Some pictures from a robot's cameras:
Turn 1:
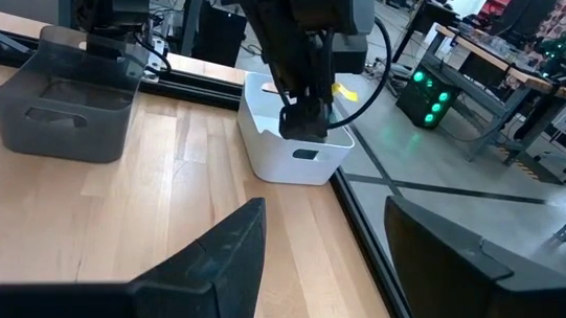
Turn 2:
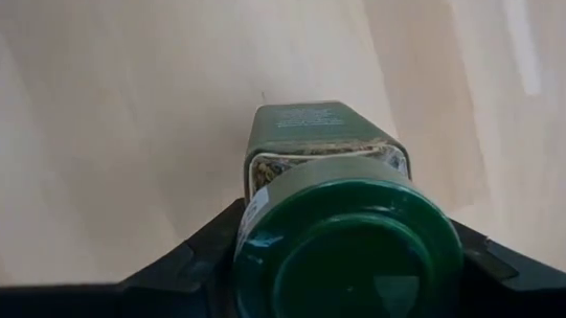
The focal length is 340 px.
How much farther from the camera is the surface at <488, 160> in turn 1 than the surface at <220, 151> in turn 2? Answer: 125.0 inches
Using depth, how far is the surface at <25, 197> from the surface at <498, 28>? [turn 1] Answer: approx. 170.5 inches
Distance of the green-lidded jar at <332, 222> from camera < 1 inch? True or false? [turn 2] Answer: false
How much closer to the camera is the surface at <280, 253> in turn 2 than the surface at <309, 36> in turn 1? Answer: 11.9 inches
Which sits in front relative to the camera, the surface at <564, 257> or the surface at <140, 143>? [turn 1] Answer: the surface at <140, 143>
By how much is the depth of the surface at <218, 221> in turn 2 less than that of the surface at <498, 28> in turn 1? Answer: 136.2 inches
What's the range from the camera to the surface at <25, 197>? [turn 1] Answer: approx. 13.5 inches
